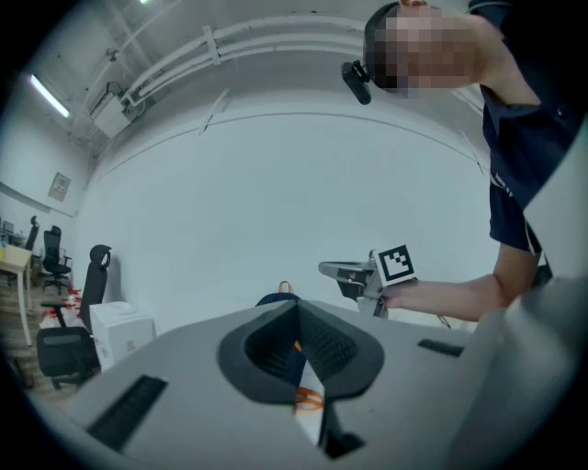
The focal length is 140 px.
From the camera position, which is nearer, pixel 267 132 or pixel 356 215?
pixel 356 215

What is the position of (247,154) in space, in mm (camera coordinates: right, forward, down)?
(-259, 672, -429)

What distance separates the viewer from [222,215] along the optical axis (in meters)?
0.597

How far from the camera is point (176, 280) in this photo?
537 millimetres

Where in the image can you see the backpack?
[277, 298]

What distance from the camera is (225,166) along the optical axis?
66.4 cm

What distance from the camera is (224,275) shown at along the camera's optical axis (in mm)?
532

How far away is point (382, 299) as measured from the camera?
22.4 centimetres

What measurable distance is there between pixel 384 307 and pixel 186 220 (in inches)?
33.63

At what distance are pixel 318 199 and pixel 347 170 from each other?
8.77 inches

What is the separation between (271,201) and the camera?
595mm

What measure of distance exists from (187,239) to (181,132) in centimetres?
98.3

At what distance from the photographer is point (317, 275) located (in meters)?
0.511

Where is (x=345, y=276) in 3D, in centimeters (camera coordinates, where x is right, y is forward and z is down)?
(10.1, 26.1, 8.7)

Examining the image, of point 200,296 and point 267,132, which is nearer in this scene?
point 200,296

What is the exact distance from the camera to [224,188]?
0.630 metres

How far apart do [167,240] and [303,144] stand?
895mm
